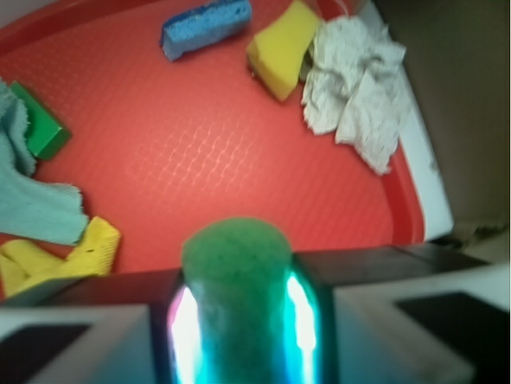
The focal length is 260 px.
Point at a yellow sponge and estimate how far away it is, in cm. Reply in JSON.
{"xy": [281, 48], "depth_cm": 18.0}
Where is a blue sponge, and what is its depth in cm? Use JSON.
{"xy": [205, 24], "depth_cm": 19.1}
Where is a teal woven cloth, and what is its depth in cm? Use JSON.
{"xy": [28, 204], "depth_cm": 18.7}
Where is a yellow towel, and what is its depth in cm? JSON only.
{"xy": [59, 262], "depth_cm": 18.9}
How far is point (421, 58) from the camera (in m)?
0.205
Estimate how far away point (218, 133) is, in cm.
21.1
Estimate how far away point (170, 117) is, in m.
0.209
